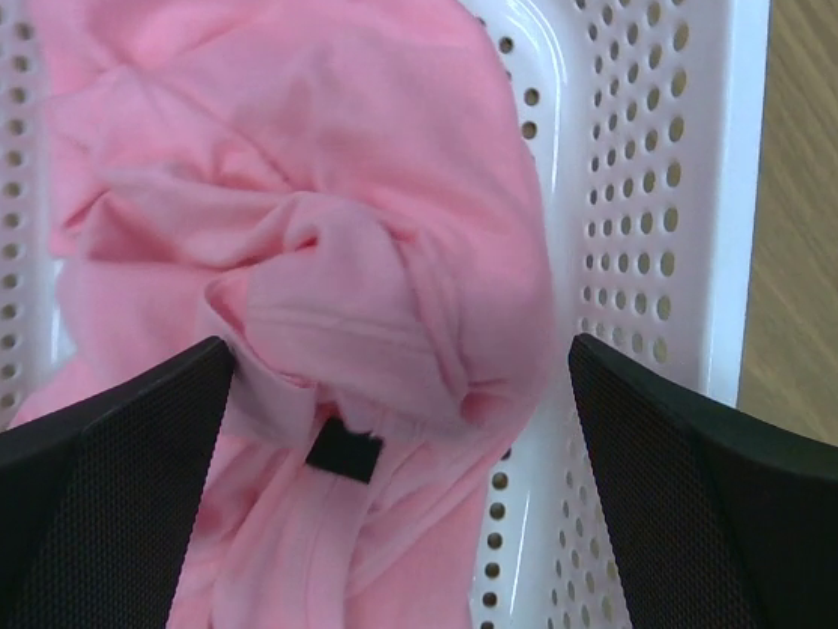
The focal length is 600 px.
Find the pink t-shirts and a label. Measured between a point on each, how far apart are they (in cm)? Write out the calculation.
Pink t-shirts: pixel (310, 161), depth ≈ 18.7 cm
Label: pixel (343, 449), depth ≈ 18.4 cm
Offset in the image plane ≈ 9.0 cm
Depth offset = 18.7 − 18.4 = 0.3 cm
Straight-line distance = √(offset in the image plane² + depth offset²) = √(9.0² + 0.3²) = 9.0 cm
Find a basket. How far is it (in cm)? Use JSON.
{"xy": [733, 134], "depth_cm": 13.7}
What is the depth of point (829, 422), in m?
0.228
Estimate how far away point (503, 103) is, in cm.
18.9
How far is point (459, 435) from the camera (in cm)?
19.4
